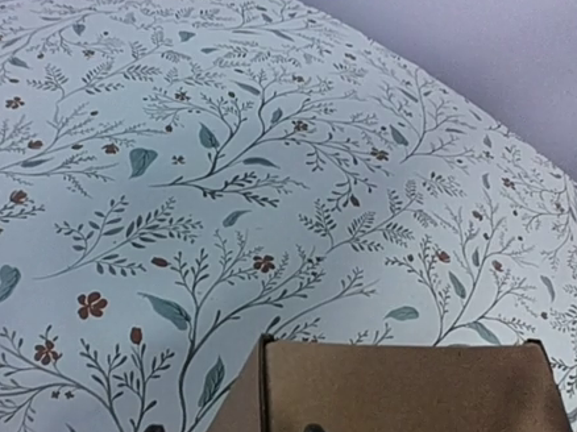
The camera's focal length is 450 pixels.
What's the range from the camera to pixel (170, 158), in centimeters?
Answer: 31.0 centimetres
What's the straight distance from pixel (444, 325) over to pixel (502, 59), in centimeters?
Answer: 46.6 centimetres
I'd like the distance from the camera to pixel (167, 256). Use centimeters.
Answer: 25.2 centimetres
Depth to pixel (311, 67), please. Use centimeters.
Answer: 48.3 centimetres
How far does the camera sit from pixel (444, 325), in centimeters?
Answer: 27.8 centimetres
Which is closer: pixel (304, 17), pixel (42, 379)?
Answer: Pixel (42, 379)
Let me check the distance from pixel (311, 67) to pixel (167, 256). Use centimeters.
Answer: 31.4 centimetres
